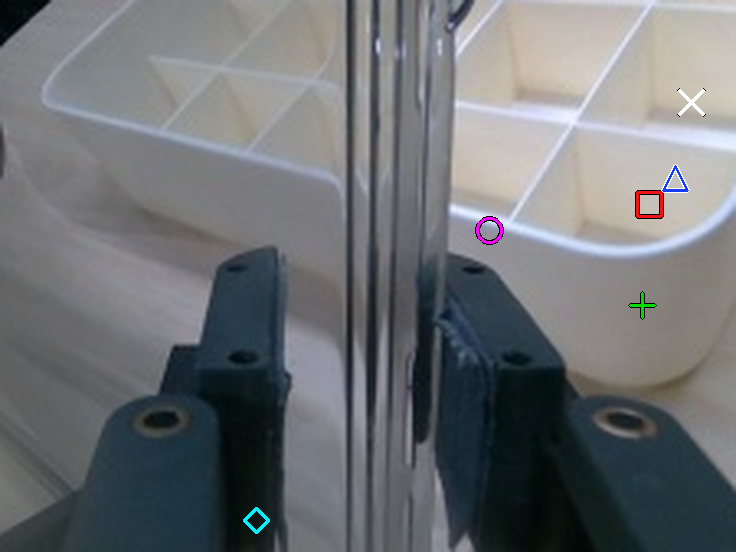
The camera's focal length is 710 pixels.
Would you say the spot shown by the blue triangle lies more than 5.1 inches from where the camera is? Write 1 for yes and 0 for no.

1

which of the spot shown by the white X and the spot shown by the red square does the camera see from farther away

the spot shown by the white X

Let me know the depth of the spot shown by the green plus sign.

7.3 inches

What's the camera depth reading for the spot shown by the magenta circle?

7.3 inches

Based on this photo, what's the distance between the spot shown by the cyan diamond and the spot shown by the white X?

10.3 inches

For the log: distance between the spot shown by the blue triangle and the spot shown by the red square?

0.6 inches

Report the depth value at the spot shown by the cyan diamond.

3.0 inches

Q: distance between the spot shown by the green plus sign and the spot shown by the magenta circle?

1.6 inches

